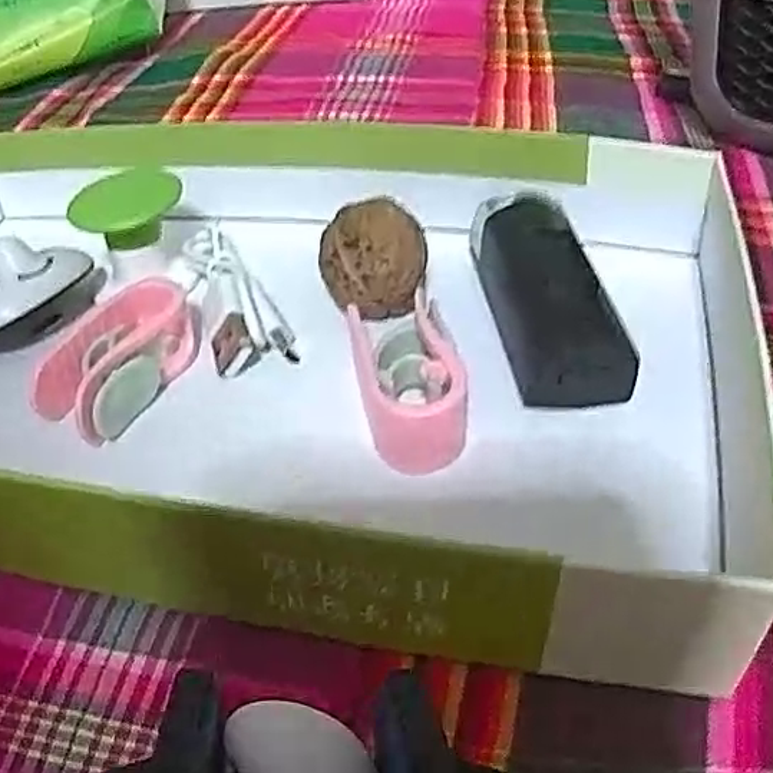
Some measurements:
Q: Which horizontal direction does the walnut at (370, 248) take toward the green-and-white box at (657, 591) in this image, right or left?
A: right
Q: relative to the walnut, is the green-and-white box at (657, 591) down or up in the photo
A: down
Q: Is the green-and-white box at (657, 591) positioned nearer to the camera than the walnut, or farther away from it? Answer with closer or farther.
A: closer
Q: Estimate the width of the walnut: is it above 40 mm? Reply YES or NO.
A: NO
